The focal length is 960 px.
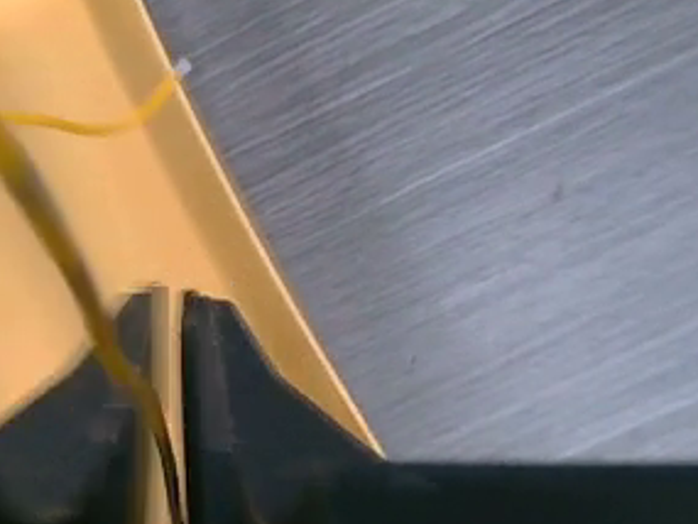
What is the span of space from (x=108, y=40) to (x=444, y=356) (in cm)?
13.8

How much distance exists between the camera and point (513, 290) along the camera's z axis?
294 millimetres

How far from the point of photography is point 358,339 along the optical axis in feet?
0.950

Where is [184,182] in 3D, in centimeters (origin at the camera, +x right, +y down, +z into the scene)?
(-4.9, -2.4, 28.3)

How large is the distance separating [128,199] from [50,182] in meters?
0.025

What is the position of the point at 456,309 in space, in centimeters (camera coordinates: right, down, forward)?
(3.0, 1.4, 29.2)

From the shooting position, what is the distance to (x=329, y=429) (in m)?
0.093

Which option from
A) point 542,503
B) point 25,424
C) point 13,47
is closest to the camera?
point 542,503

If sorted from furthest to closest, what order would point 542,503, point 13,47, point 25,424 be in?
1. point 13,47
2. point 25,424
3. point 542,503

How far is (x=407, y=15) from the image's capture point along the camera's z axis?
29.2 cm

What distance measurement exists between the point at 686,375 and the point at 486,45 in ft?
0.369

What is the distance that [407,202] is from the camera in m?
0.291

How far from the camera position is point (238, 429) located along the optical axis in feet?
0.298

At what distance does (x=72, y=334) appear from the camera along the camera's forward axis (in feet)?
0.923

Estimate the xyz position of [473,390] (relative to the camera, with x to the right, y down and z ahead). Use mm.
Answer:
(35, 37, 293)

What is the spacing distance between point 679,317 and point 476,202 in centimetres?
6.7

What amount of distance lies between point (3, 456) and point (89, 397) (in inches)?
0.73

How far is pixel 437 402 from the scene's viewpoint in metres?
0.292

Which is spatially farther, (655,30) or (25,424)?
(655,30)

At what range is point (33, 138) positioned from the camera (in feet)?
0.921

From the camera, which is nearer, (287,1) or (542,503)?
(542,503)

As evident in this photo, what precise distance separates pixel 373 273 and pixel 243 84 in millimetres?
69

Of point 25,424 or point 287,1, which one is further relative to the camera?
point 287,1
